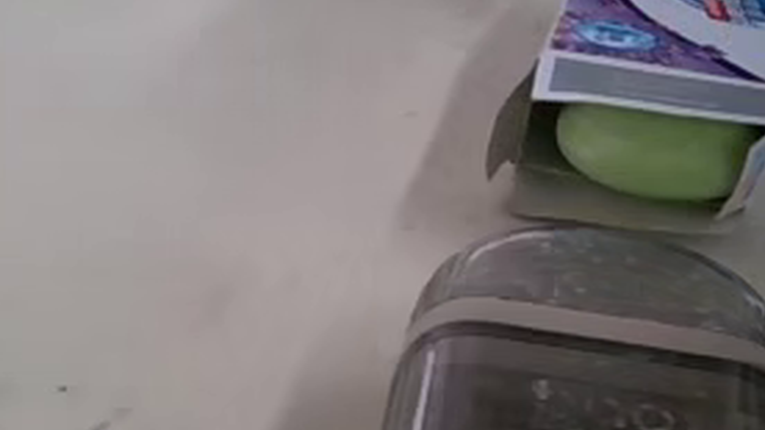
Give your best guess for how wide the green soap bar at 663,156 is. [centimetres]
2.0 cm, roughly.
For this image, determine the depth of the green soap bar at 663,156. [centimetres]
Around 25.3 cm.
